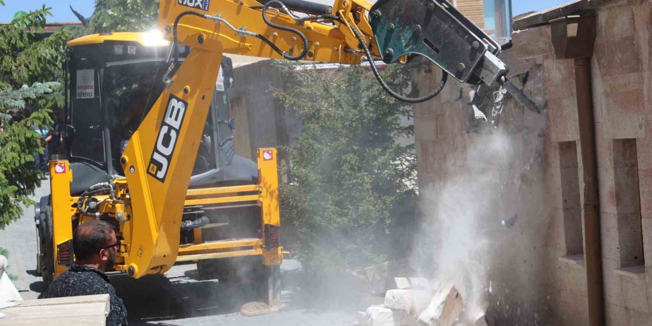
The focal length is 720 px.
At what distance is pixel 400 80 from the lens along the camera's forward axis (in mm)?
9617

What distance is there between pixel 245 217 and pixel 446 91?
2759mm

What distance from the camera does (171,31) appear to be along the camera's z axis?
594cm

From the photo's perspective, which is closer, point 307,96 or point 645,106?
point 645,106

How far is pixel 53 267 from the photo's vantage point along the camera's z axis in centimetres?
798

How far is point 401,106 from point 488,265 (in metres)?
3.15

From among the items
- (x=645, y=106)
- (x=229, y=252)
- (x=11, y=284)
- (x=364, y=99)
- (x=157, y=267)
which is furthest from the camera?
(x=364, y=99)

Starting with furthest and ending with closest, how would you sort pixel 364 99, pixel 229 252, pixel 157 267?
pixel 364 99 > pixel 229 252 > pixel 157 267

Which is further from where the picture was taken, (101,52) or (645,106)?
(101,52)

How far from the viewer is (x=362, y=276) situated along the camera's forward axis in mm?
8828

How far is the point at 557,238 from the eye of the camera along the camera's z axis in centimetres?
610

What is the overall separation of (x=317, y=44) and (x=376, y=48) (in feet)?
1.62

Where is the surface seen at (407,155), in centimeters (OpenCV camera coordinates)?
(110, -11, 973)

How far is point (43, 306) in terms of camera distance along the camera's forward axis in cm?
333

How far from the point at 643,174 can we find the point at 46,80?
6.59m

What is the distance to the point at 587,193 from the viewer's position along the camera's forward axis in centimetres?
545

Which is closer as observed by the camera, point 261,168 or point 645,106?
point 645,106

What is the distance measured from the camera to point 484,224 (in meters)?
7.22

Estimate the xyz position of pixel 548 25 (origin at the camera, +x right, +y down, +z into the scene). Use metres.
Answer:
(1.78, -1.10, 5.79)

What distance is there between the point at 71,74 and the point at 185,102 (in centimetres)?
287

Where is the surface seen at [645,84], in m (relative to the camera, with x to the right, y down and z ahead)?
(2.13, -0.52, 4.82)

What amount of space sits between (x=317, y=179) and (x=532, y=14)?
4217 mm

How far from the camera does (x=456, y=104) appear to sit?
7.93 metres
